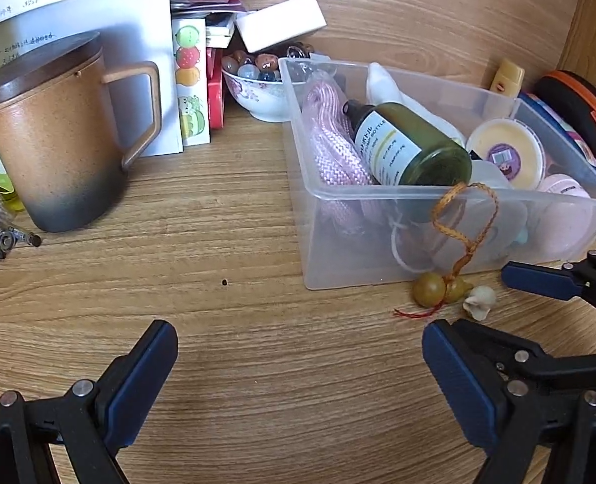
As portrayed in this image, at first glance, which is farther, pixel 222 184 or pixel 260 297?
pixel 222 184

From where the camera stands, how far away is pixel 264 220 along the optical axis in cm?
19.5

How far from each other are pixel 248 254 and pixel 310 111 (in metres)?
0.088

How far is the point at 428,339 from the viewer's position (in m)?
0.106

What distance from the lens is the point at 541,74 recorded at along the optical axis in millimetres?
330

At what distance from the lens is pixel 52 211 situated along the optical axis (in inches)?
5.84

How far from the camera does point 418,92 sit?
0.230 metres

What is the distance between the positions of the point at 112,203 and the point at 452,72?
42.1cm

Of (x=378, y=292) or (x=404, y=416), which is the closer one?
(x=404, y=416)

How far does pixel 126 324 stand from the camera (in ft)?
0.452

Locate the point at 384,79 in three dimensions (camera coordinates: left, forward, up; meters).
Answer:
(-0.060, 0.187, 0.113)

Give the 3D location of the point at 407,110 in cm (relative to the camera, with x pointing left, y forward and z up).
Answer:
(-5.5, 13.7, 6.6)

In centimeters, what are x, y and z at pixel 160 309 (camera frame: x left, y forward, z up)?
(7.2, 14.6, -3.5)

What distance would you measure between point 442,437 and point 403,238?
3.94 inches

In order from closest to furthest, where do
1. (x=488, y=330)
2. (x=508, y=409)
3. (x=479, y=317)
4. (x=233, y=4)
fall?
(x=508, y=409) → (x=488, y=330) → (x=479, y=317) → (x=233, y=4)

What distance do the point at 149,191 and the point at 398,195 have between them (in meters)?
0.173

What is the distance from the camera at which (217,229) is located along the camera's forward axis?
0.186 m

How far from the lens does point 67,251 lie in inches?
6.31

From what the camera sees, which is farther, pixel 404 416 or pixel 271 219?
pixel 271 219

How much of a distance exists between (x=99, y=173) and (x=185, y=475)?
17.4 centimetres

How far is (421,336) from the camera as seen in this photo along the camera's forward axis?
0.151 meters

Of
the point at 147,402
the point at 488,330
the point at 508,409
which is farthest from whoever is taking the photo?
the point at 488,330

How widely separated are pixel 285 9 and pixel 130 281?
236 millimetres
